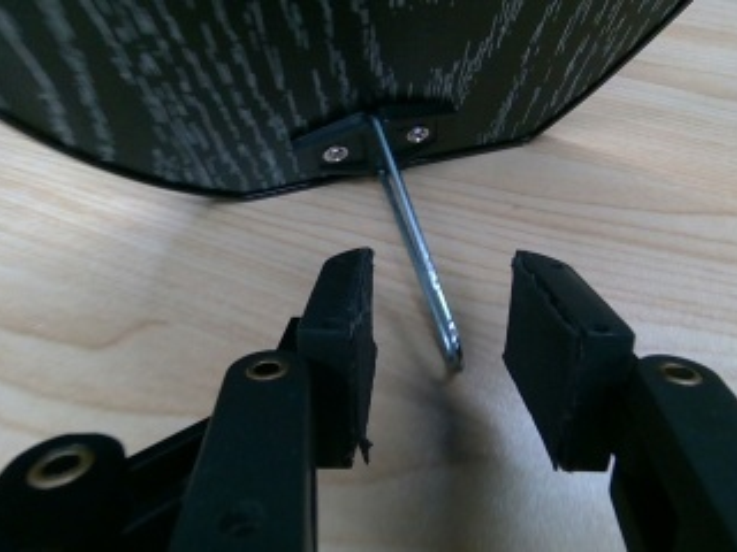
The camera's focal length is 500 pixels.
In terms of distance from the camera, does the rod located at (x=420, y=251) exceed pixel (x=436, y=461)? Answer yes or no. Yes.
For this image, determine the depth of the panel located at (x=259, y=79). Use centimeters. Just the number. 10.9
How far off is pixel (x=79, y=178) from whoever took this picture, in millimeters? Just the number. 173
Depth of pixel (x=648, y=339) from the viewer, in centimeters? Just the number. 12.8
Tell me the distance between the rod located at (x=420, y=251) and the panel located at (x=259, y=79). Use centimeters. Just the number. 6.1
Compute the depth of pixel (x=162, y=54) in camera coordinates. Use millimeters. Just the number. 96
